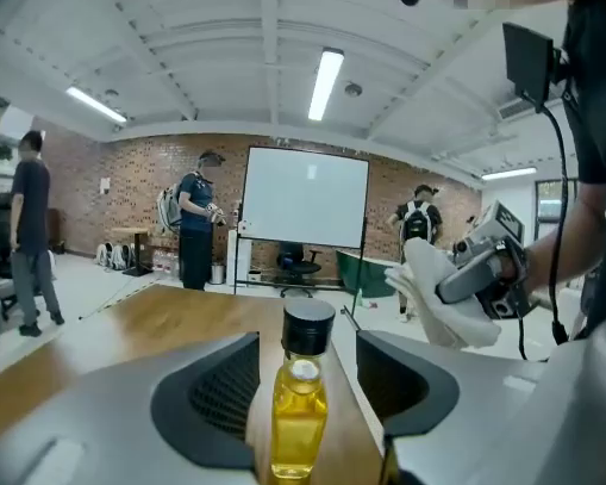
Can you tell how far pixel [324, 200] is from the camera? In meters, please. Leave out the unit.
1.65
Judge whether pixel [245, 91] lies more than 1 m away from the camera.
Yes.
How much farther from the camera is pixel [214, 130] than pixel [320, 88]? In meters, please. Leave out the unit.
1.12
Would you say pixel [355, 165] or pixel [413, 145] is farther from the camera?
pixel [413, 145]
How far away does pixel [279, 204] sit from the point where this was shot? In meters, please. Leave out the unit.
1.62
